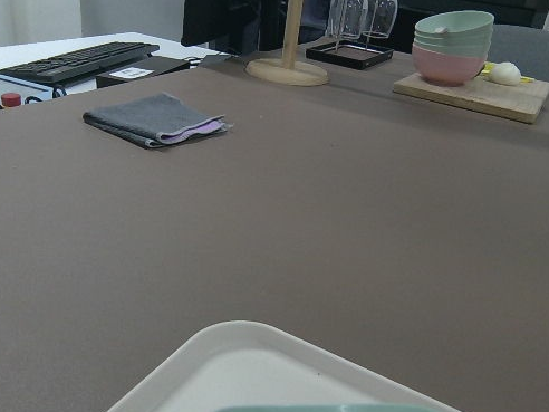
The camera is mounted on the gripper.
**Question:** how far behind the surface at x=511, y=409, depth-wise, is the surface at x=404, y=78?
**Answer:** 67 cm.

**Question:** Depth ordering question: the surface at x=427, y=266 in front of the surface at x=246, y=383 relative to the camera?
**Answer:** No.

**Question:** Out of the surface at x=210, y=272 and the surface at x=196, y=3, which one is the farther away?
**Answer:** The surface at x=196, y=3.

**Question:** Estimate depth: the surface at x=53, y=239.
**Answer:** 38 cm.

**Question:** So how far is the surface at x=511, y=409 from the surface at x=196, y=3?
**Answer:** 83 cm.

